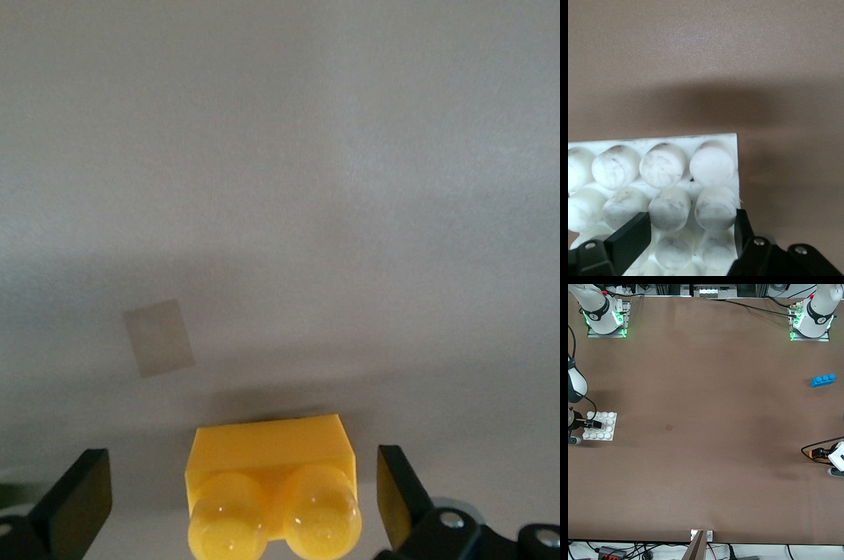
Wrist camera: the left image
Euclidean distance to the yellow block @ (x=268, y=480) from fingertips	12 millimetres.
